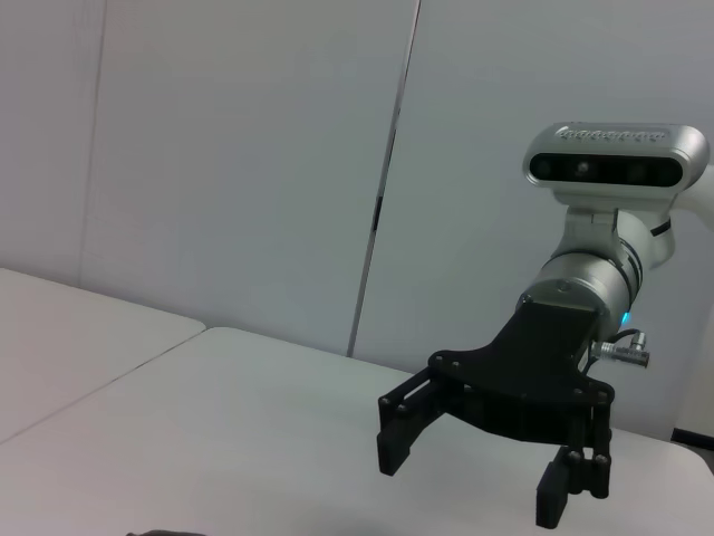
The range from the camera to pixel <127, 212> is 0.81 metres.
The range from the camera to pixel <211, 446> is 0.54 metres.
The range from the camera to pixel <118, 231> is 0.82 metres.
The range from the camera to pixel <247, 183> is 0.77 metres.
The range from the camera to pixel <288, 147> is 0.75 metres.
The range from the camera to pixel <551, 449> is 0.65 metres.
